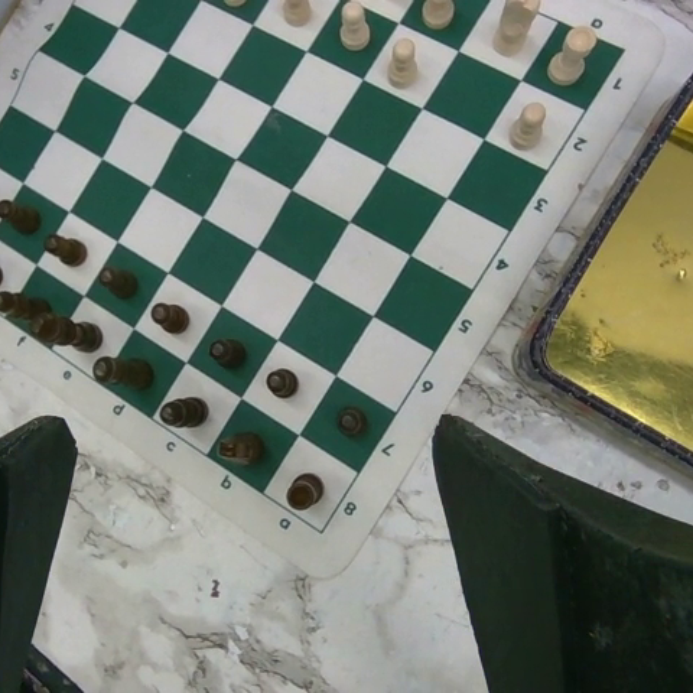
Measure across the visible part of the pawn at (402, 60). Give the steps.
Real size: about 2.5 cm
Endpoints: (402, 39), (402, 87)
Apparent size = 87 - 39 = 48 px
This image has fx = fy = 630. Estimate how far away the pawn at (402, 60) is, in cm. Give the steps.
Depth = focal length * real size / apparent size = 630 * 2.5 / 48 = 32.8 cm
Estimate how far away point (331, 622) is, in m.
0.323
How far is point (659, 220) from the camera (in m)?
0.307
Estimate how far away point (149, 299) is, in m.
0.356
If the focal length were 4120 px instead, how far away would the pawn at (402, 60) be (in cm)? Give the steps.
Depth = focal length * real size / apparent size = 4120 * 2.5 / 48 = 214.6 cm
